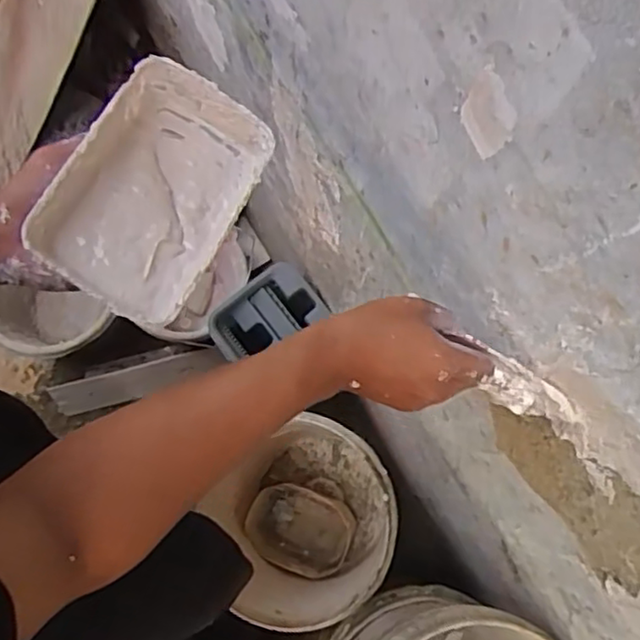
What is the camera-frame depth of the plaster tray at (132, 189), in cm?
46.4
